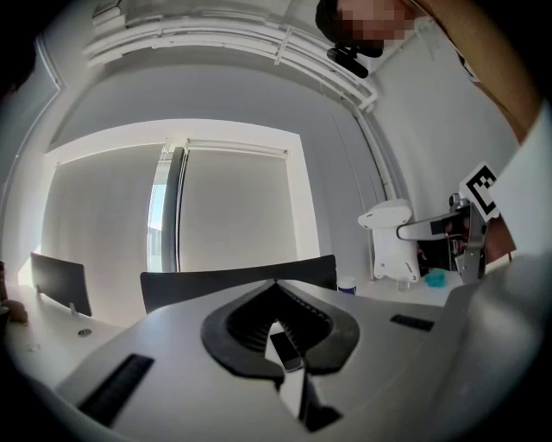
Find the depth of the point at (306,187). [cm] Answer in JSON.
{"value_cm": 75.5}
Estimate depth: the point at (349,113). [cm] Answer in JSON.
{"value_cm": 138.1}
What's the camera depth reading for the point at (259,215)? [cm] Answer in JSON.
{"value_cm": 79.6}
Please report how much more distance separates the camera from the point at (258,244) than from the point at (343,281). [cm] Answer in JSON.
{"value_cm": 26.8}
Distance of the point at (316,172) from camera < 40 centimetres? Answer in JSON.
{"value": false}
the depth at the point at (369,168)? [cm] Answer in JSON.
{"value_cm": 115.1}
